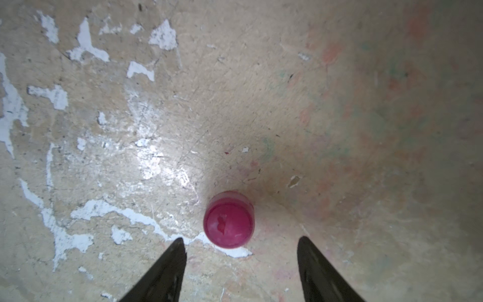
The round magenta lid is located 1.6 cm from the end effector's fingertips.
